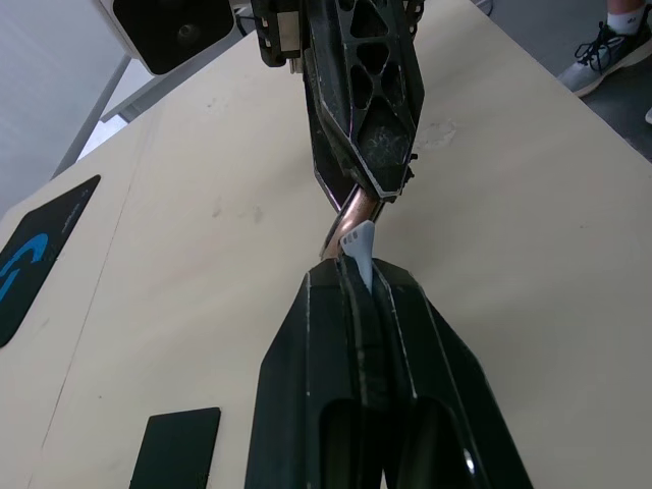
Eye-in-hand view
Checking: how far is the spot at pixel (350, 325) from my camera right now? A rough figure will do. 7 cm
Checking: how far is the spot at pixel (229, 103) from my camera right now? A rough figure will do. 45 cm
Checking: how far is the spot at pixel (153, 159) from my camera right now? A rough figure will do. 49 cm
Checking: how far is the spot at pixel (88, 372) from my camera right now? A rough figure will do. 31 cm
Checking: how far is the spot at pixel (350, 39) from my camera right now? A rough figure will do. 10 cm
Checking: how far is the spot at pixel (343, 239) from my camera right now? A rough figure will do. 10 cm
